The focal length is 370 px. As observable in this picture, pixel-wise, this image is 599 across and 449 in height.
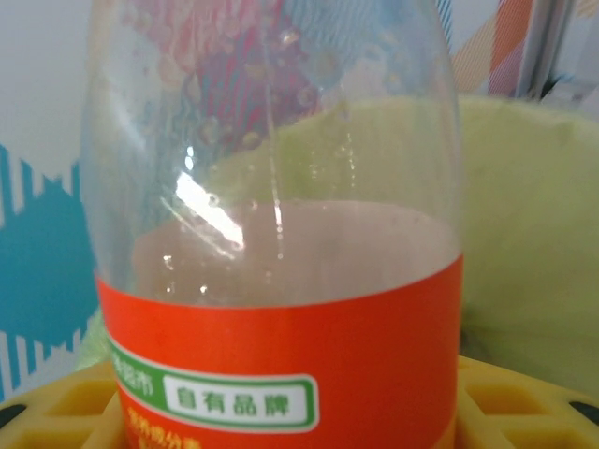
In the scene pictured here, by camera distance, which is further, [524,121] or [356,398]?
[524,121]

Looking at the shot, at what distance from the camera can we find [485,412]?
0.206 feet

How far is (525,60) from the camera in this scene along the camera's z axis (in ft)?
1.712

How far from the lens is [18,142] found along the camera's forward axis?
0.565ft

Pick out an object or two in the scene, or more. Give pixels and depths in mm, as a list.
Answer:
- orange label (281, 356): 43 mm

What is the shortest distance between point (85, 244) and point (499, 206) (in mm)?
249

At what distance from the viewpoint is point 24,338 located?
0.730 ft

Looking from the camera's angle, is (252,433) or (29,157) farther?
(29,157)

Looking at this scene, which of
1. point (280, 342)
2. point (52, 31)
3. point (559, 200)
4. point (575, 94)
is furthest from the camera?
point (575, 94)

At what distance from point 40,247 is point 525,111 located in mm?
256

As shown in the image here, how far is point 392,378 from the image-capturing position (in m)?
0.047

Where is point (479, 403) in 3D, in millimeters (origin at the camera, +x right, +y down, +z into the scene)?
(32, 31, 64)

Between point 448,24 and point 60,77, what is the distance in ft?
1.135

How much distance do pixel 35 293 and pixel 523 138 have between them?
0.276 meters

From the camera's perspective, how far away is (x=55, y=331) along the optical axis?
23.4 centimetres

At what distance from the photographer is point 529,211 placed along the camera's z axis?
203 millimetres

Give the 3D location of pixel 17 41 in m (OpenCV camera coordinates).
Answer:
(-0.117, -0.078, 0.154)

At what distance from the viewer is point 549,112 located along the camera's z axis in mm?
158
